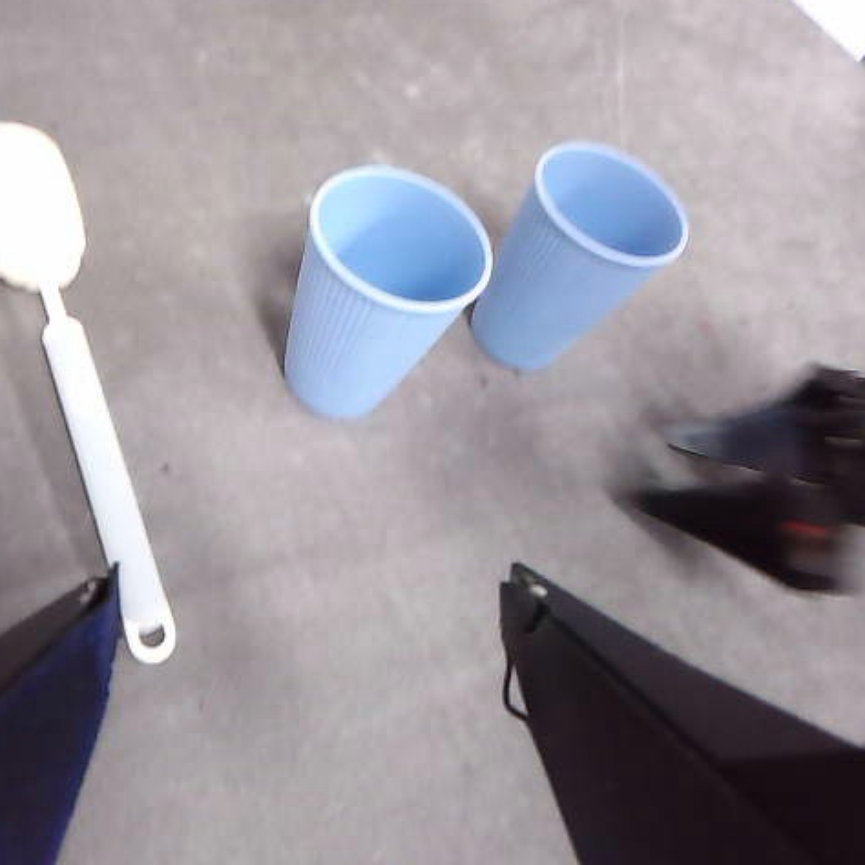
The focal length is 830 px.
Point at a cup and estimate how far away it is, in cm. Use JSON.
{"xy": [398, 258], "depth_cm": 42.2}
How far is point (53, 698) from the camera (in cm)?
10.4
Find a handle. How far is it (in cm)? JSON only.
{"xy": [123, 535], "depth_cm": 35.7}
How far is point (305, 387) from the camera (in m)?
0.42
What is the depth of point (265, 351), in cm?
45.0
